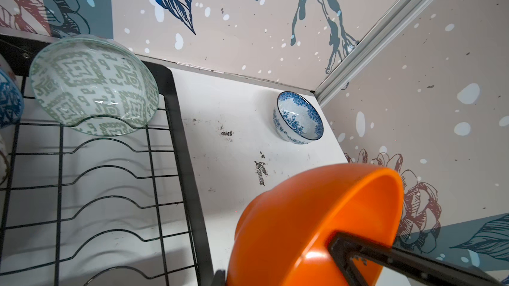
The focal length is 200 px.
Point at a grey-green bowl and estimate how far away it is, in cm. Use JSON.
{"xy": [92, 86], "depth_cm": 25.9}
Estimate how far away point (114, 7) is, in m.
0.329
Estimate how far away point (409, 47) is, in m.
0.460
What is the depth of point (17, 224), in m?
0.190
